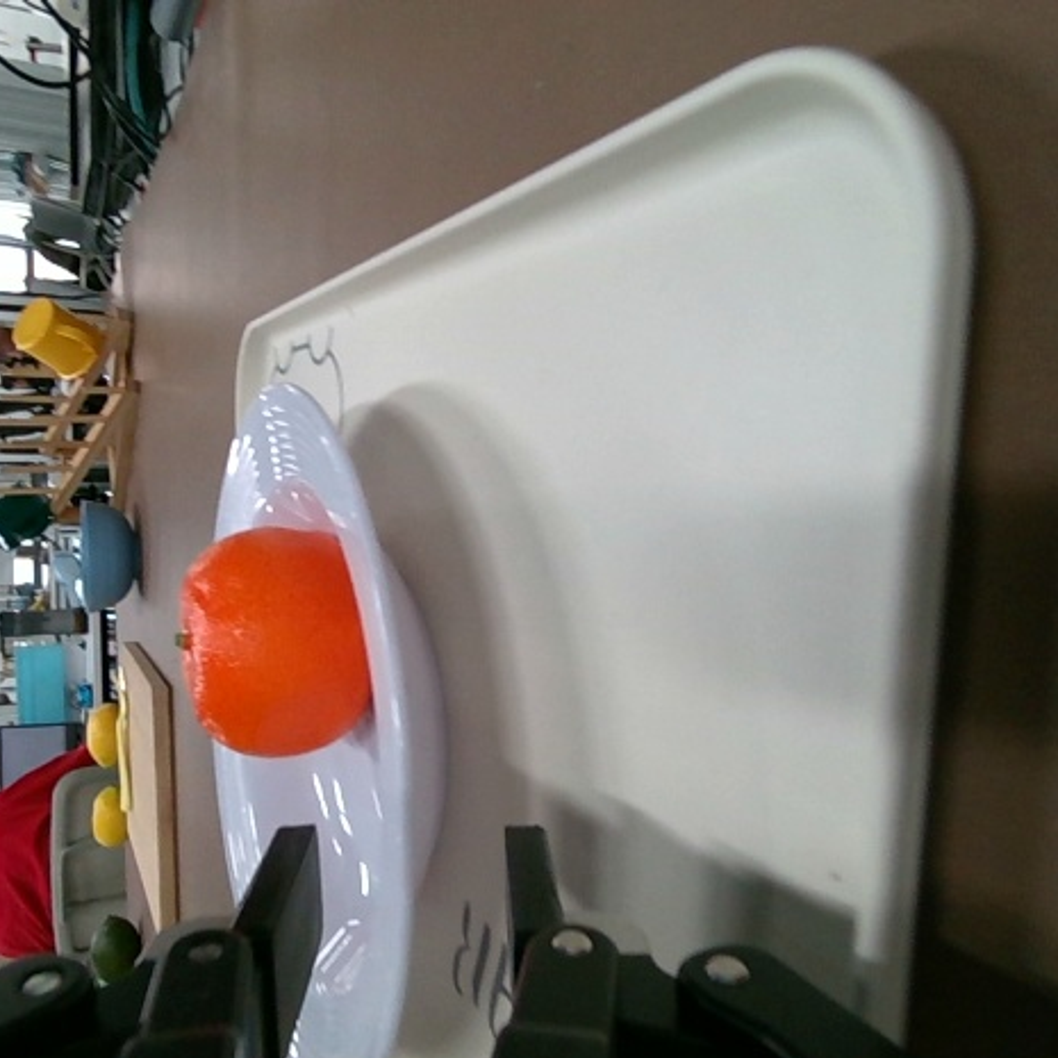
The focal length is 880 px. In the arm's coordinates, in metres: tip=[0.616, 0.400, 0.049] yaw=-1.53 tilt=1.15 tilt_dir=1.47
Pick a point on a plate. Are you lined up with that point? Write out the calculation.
Plate: at (337, 1034)
Going straight down, the gripper lands at: (608, 835)
Gap right in the image ≈ -0.069 m
Gap up in the image ≈ -0.066 m
Image right, in the arm's axes = (cos(yaw), sin(yaw)) = (cos(-1.53), sin(-1.53)) = (0.041, -0.999)
Image up, in the arm's axes = (-sin(yaw), cos(yaw)) = (0.999, 0.041)
Move = gap right × image right + gap up × image up = -0.069 × (0.041, -0.999) + (-0.066) × (0.999, 0.041) = (-0.069, 0.066) m
Target = tip + move = (0.616, 0.400) + (-0.069, 0.066) = (0.547, 0.466) m
Length of the move = √((-0.069)² + 0.066²) = 0.095 m
Lined up (within 0.02 m)? 0.095 ≥ 0.02, so no
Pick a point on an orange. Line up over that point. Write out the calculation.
Orange: at (276, 672)
Going straight down, the gripper lands at: (608, 835)
Gap right in the image ≈ -0.110 m
Gap up in the image ≈ 0.025 m
Image right, in the arm's axes = (cos(yaw), sin(yaw)) = (cos(-1.53), sin(-1.53)) = (0.041, -0.999)
Image up, in the arm's axes = (-sin(yaw), cos(yaw)) = (0.999, 0.041)
Move = gap right × image right + gap up × image up = -0.110 × (0.041, -0.999) + 0.025 × (0.999, 0.041) = (0.020, 0.111) m
Target = tip + move = (0.616, 0.400) + (0.020, 0.111) = (0.636, 0.511) m
Length of the move = √(0.020² + 0.111²) = 0.113 m
Lined up before the move (within 0.02 m)? 0.113 ≥ 0.02, so no
